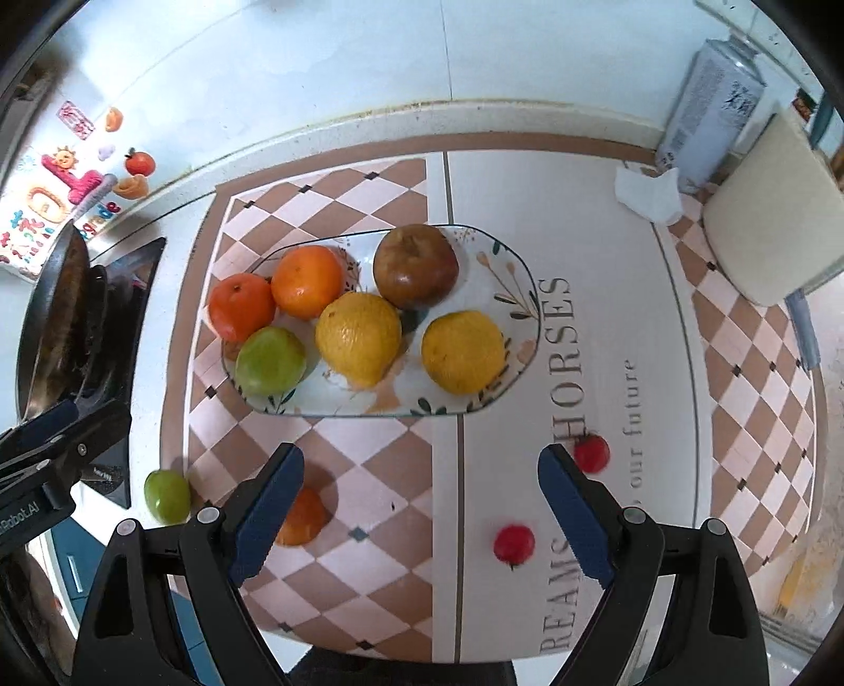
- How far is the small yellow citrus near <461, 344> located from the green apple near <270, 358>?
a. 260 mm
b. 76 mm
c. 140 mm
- c. 140 mm
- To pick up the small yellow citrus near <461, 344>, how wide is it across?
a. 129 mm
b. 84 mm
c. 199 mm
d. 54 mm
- d. 54 mm
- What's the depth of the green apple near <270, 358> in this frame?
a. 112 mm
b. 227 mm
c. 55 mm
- b. 227 mm
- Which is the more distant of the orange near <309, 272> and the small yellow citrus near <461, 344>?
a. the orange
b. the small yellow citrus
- a. the orange
